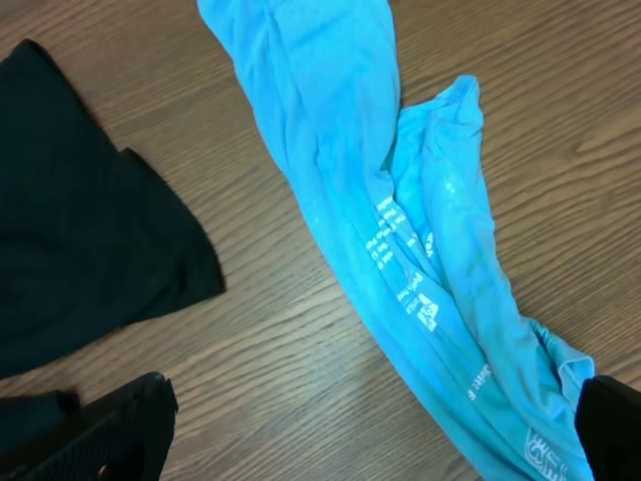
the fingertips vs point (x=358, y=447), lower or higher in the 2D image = higher
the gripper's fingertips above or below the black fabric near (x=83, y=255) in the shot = below
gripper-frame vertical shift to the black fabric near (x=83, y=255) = 0.09 metres down
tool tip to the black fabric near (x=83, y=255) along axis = 0.25 metres
